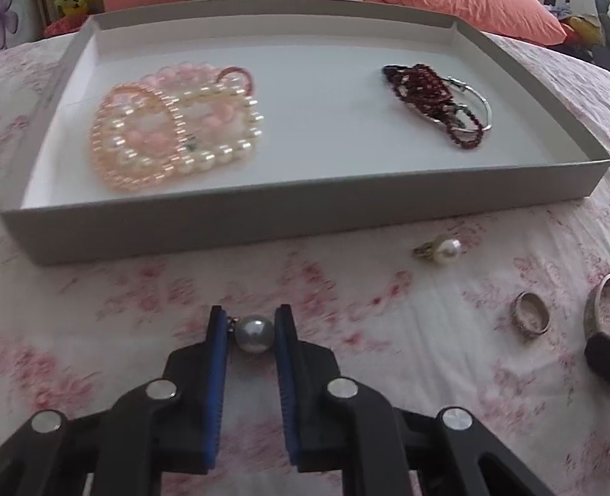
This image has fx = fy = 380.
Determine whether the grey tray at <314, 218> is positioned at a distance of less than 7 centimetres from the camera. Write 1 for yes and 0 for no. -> 0
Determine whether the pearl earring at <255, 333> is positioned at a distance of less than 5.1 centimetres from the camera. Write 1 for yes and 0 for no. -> 0
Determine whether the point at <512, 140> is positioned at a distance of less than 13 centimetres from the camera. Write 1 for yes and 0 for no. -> 0
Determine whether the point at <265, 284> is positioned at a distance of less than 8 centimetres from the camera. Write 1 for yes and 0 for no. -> 0
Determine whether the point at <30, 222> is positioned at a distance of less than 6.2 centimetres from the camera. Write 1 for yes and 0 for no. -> 0
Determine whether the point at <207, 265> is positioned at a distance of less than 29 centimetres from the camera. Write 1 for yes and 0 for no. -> 1
